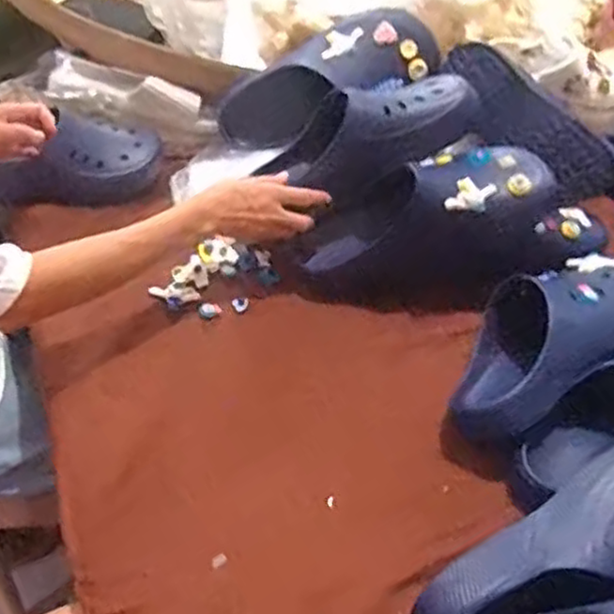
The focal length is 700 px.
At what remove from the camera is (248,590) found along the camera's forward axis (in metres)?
0.63

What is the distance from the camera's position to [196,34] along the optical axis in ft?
3.43

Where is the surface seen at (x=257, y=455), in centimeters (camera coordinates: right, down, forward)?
(-5.1, 15.3, 71.8)

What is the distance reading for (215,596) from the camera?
62.6 cm

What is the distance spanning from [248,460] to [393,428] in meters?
0.16

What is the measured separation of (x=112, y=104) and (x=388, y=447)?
1.960 ft

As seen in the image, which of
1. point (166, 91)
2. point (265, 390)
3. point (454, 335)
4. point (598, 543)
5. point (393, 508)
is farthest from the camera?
point (166, 91)

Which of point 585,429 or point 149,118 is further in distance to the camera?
point 149,118

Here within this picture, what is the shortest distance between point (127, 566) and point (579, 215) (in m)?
0.70

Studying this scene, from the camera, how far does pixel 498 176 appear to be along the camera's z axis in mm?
819

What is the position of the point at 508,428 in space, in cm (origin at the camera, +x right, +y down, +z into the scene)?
(20.5, 12.5, 73.1)

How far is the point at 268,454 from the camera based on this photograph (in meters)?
0.72

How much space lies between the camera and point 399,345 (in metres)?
0.84

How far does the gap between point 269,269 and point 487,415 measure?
0.32 meters

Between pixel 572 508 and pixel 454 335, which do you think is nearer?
pixel 572 508

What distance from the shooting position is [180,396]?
0.74m

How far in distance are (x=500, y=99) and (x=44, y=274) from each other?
0.62 meters

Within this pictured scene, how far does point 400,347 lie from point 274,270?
18.1cm

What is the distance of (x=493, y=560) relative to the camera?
22.93 inches

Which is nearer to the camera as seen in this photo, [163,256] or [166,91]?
[163,256]

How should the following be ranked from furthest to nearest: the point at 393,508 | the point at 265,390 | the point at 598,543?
the point at 265,390, the point at 393,508, the point at 598,543

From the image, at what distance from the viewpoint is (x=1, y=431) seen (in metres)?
0.85

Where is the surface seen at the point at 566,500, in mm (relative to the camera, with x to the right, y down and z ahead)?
(219, 164, 606)
